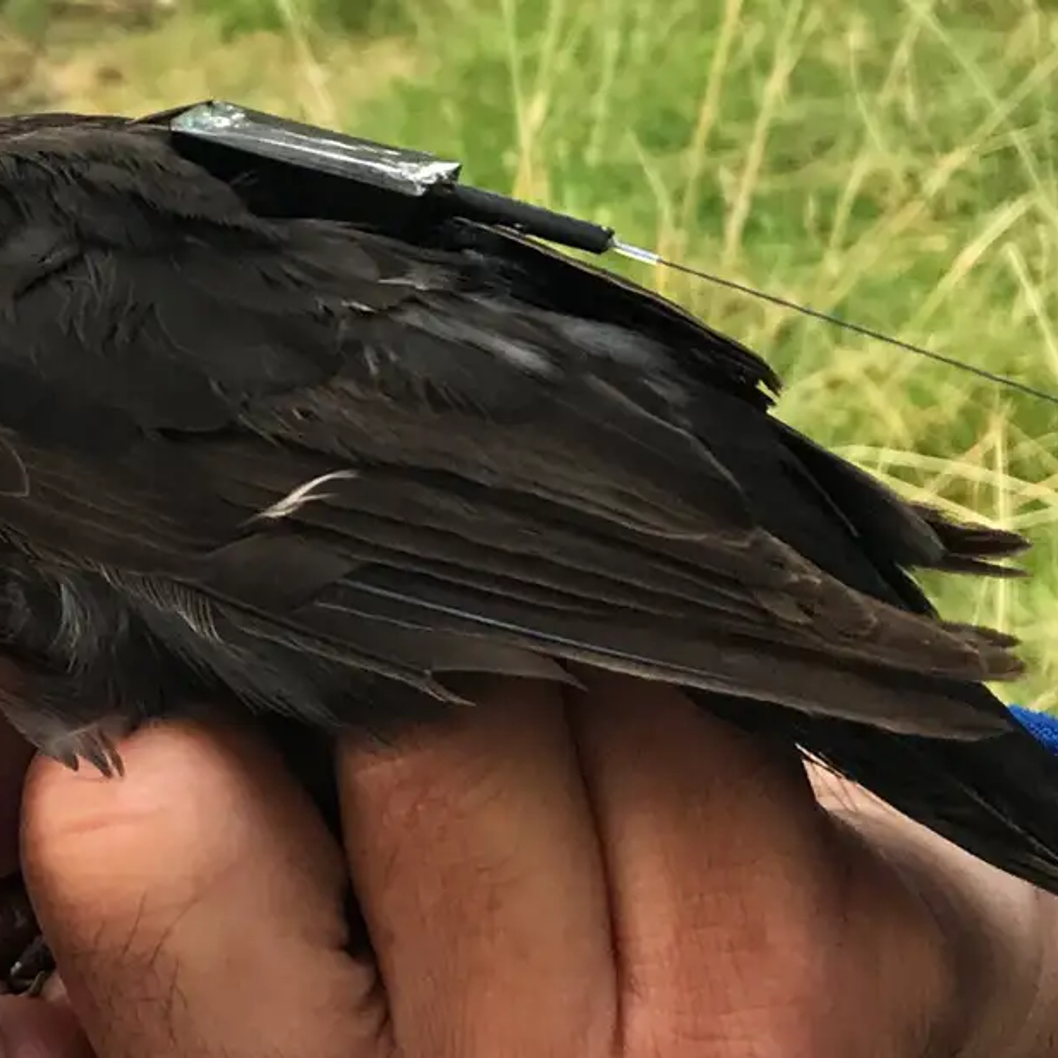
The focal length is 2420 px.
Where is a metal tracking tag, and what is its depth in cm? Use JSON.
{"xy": [316, 148], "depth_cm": 23.7}
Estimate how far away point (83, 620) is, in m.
0.239
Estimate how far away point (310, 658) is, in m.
0.232
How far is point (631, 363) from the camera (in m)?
0.238
